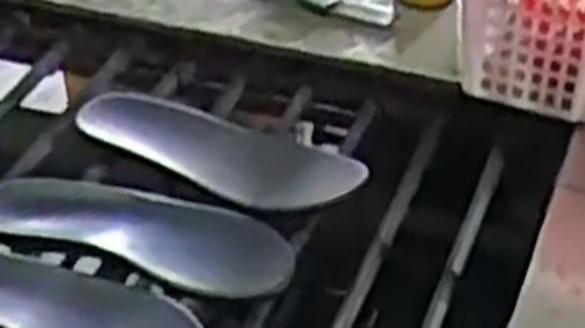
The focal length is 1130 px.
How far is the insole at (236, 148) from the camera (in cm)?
96.9
